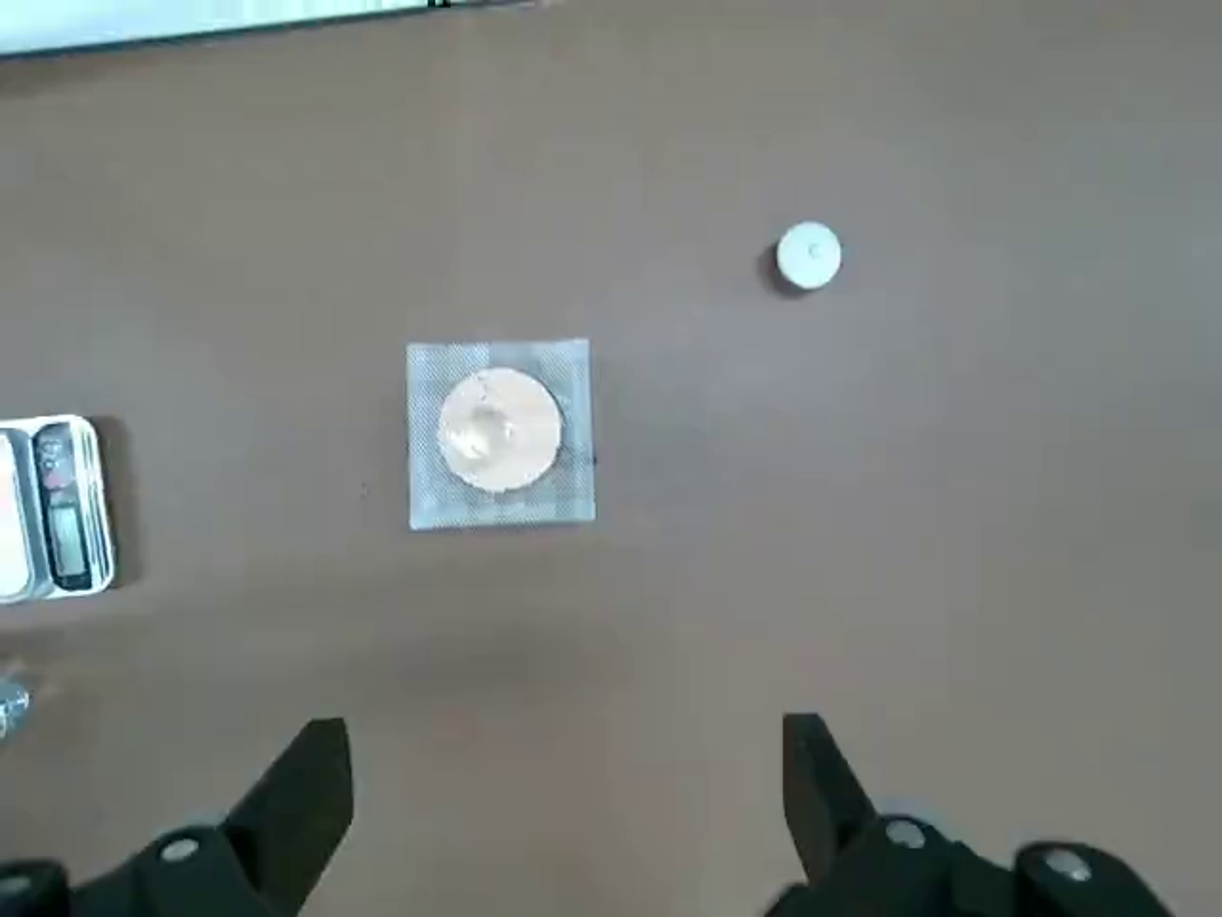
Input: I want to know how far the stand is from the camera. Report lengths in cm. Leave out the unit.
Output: 49.9
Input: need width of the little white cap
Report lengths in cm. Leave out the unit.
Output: 5.4
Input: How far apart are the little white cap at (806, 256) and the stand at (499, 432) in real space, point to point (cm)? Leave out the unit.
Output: 29.4
